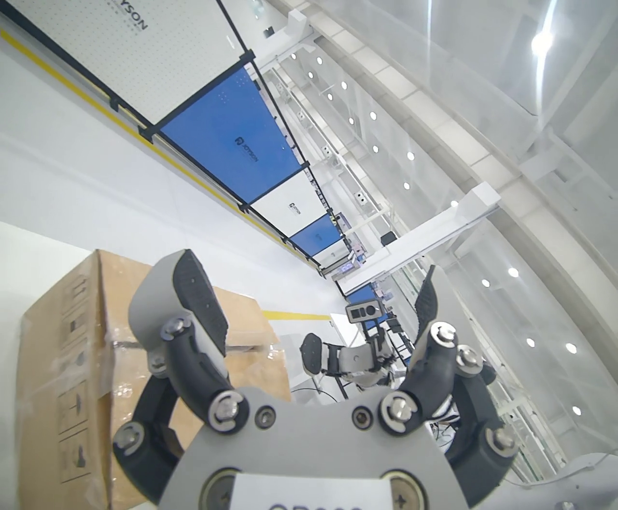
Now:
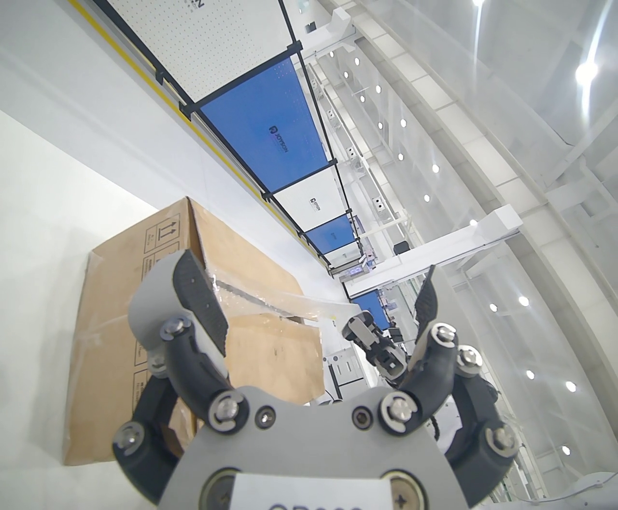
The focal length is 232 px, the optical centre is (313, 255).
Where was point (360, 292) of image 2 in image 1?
[354, 288]
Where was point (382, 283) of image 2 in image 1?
[374, 276]
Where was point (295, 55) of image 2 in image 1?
[249, 64]
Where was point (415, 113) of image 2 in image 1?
[383, 104]
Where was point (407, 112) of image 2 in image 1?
[375, 104]
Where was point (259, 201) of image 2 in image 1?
[238, 214]
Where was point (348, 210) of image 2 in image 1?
[329, 210]
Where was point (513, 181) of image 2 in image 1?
[486, 158]
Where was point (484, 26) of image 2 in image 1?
[438, 9]
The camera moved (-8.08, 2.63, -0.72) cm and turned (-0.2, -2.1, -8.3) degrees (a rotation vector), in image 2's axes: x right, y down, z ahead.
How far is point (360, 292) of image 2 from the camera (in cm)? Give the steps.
Match in image 1: (354, 288)
Lens distortion: small
Corrected for the turn = (354, 288) rotated by (0.2, 2.1, 8.3) degrees = (358, 294)
Disparity in x = 358 - 360 = -2 px, too small to triangulate
Estimated depth ~ 794.2 cm
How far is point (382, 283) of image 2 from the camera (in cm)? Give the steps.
Match in image 1: (374, 276)
Lens distortion: small
Corrected for the turn = (374, 276) rotated by (0.2, 2.1, 8.3) degrees = (379, 285)
Disparity in x = 379 - 382 = -3 px, too small to triangulate
Estimated depth ~ 760.8 cm
